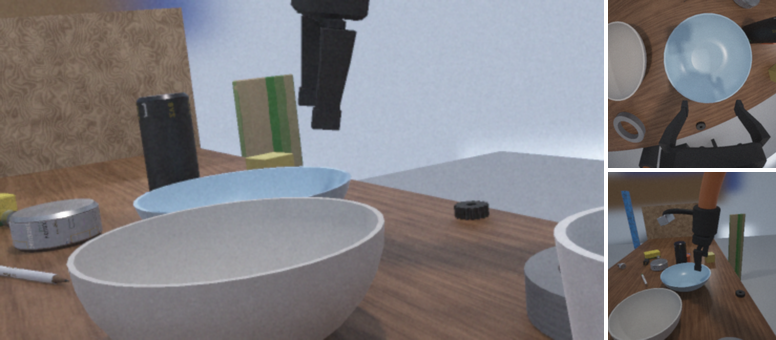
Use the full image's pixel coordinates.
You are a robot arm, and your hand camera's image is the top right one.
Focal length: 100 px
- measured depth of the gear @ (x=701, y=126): 0.288 metres.
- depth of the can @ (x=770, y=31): 0.121 metres.
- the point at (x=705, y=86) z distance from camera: 0.239 metres.
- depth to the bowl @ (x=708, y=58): 0.231 metres.
